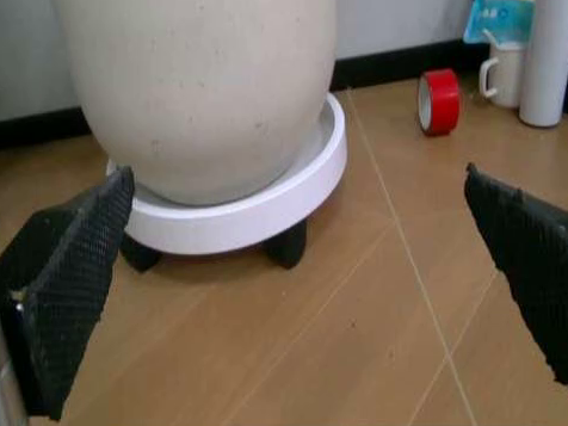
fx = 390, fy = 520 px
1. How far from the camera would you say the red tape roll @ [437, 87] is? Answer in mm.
Approx. 715 mm.
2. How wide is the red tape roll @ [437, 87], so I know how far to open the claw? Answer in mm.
Approx. 74 mm.
